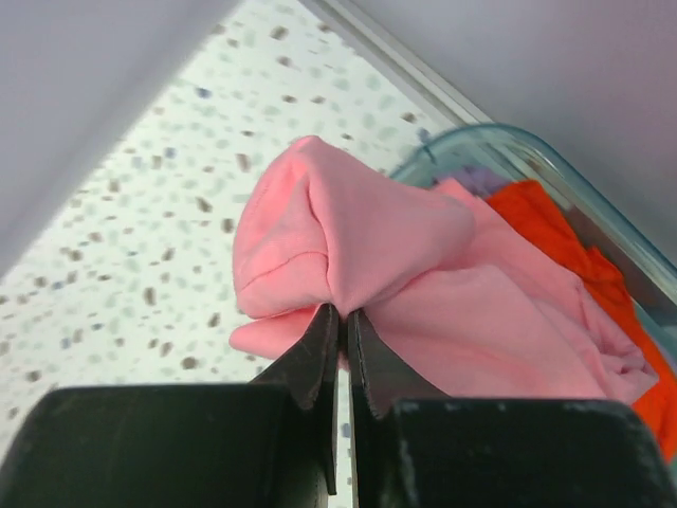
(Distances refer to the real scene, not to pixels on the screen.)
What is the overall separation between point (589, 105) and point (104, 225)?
57.8cm

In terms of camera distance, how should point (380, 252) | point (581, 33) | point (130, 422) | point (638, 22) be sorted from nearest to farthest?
point (130, 422) < point (380, 252) < point (638, 22) < point (581, 33)

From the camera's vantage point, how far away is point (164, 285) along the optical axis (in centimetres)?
52.7

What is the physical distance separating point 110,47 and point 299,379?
575 mm

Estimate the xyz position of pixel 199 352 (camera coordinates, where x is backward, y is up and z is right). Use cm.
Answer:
(-50.4, -11.2, -17.9)

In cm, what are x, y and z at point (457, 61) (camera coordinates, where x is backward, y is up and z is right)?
(-43.4, 20.8, 11.6)

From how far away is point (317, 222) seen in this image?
0.466 feet

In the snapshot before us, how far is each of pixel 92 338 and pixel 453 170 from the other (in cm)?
50.4

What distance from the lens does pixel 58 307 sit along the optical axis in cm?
57.1

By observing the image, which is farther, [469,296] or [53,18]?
[53,18]

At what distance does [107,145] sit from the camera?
1.886ft

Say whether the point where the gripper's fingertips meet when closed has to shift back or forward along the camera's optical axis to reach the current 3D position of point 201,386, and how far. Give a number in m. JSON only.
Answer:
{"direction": "back", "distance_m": 0.116}

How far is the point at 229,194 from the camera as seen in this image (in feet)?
1.685

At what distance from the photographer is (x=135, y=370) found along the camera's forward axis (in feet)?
1.727

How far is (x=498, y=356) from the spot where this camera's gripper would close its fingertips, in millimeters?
64

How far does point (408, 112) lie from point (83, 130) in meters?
0.434

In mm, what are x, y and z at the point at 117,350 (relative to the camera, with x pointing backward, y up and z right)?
(-537, -117, -298)

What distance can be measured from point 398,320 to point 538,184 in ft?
0.941

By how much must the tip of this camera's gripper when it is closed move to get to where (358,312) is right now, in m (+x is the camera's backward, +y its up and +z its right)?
(0.021, 0.002, 0.005)

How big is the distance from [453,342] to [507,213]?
26.1cm

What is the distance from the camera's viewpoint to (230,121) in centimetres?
52.3

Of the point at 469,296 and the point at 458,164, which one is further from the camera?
the point at 458,164

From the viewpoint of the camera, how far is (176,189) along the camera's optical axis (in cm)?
53.5

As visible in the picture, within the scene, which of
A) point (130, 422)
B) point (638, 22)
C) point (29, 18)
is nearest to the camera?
point (130, 422)

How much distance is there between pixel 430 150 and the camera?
14.73 inches

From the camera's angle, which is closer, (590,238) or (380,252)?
(380,252)

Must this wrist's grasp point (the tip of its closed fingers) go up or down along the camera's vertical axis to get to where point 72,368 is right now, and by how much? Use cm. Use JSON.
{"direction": "down", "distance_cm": 12.8}
